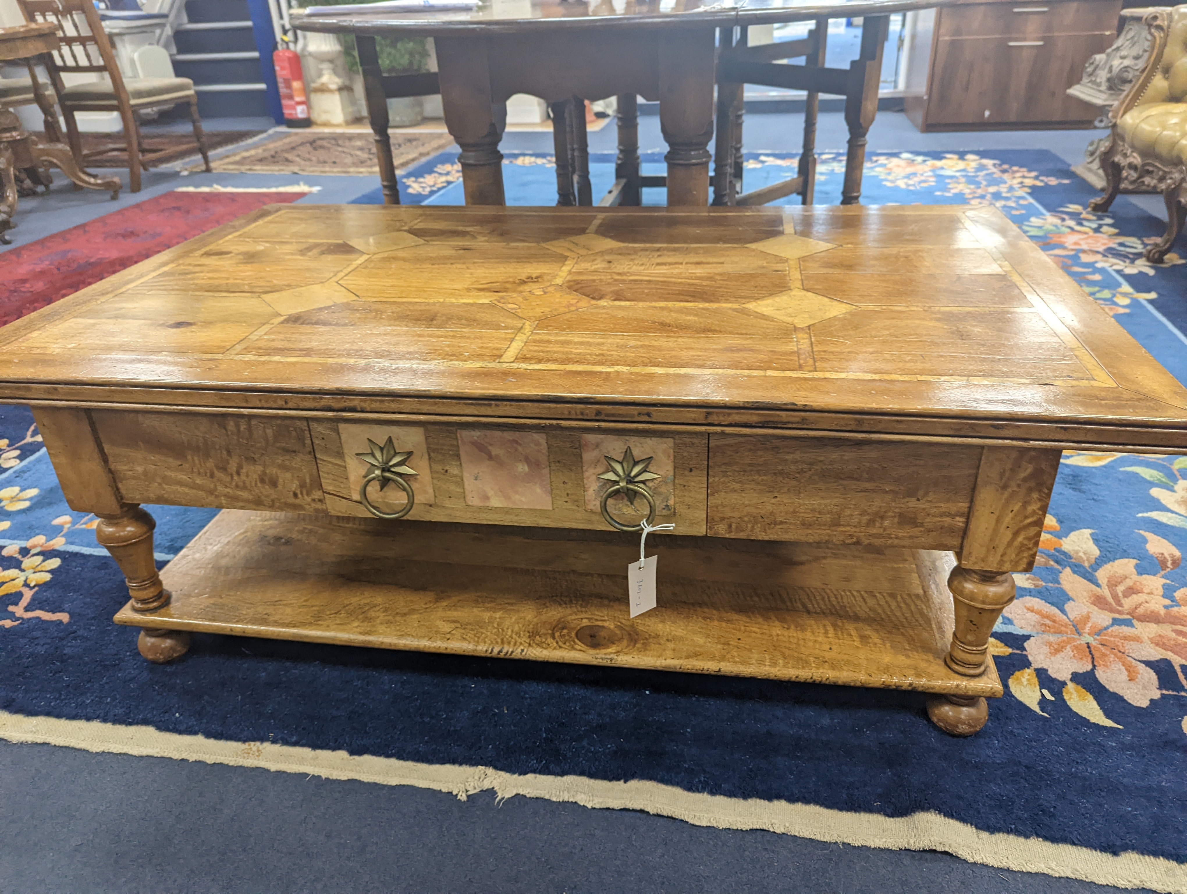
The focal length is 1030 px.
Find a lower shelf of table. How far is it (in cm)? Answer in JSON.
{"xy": [572, 599], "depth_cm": 139.7}
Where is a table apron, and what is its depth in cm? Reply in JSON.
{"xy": [569, 479], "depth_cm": 120.9}
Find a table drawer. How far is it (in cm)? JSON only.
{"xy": [515, 474], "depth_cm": 121.8}
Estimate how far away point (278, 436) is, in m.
1.246
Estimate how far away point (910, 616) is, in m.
1.345
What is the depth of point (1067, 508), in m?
1.729
